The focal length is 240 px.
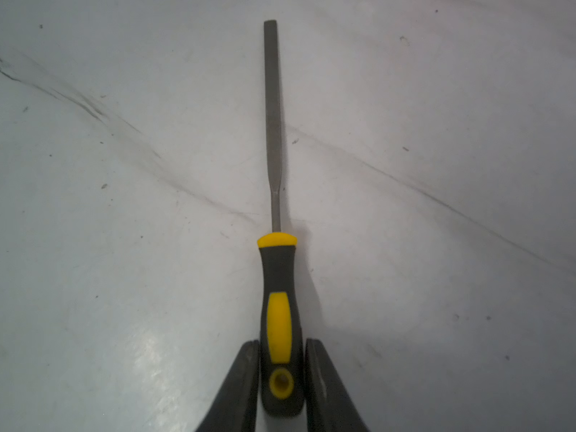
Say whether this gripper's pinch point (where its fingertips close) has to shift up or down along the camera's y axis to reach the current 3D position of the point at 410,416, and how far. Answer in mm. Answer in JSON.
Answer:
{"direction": "down", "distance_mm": 21}

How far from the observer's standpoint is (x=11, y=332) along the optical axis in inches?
4.18

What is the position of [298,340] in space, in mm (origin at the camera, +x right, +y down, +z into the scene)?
(3, 42, 88)

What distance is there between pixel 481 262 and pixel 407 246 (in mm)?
30

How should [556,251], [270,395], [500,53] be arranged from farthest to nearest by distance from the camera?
[500,53] → [556,251] → [270,395]

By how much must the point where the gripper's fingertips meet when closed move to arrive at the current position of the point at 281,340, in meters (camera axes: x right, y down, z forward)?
(-0.001, -0.009, -0.009)

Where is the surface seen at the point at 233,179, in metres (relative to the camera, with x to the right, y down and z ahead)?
(-0.027, -0.017, 0.119)

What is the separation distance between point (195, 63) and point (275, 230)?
102 mm

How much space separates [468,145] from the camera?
11.7 cm

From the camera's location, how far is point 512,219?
0.108m

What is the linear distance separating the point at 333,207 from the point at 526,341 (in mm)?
90

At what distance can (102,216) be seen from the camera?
11.7 cm

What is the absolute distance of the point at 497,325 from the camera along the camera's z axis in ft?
0.325

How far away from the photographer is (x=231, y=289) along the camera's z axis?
107 mm

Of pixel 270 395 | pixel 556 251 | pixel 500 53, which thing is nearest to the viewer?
pixel 270 395

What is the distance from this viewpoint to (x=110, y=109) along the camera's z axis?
131mm

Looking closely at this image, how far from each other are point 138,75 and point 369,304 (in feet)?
0.543

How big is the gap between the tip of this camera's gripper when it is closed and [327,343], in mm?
18

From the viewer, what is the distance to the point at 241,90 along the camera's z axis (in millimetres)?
130

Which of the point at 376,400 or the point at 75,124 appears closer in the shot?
the point at 376,400

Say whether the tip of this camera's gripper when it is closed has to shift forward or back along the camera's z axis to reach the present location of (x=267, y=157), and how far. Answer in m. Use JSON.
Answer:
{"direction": "forward", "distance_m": 0.023}

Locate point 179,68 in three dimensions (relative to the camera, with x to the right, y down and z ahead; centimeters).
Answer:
(-6.2, -7.8, 13.6)

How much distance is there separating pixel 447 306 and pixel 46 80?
0.237 metres

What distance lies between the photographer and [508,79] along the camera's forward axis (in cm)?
12.5
